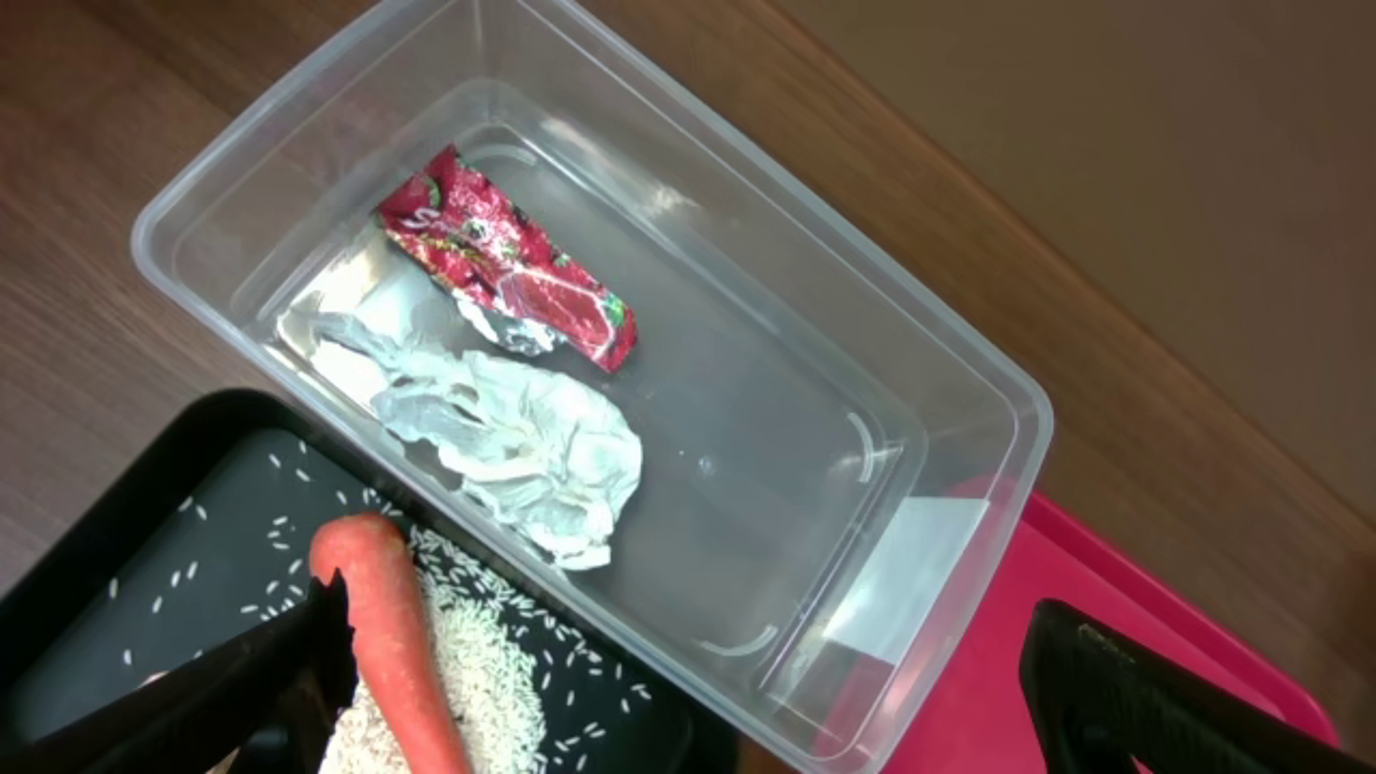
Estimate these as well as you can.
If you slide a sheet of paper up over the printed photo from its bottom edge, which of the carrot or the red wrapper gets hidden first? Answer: the carrot
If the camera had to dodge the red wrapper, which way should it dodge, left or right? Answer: right
